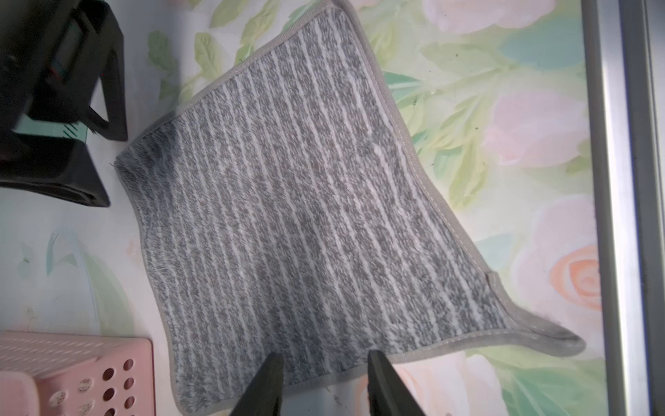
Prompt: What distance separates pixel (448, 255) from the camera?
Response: roughly 14.3 cm

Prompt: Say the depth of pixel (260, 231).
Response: roughly 18.6 cm

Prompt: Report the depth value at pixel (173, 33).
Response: roughly 23.0 cm

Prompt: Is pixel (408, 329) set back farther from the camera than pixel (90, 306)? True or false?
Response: false

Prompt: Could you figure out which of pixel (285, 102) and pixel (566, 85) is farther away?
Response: pixel (285, 102)

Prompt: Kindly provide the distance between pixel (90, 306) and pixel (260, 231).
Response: roughly 23.3 cm

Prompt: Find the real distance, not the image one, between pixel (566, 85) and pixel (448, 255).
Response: roughly 10.8 cm

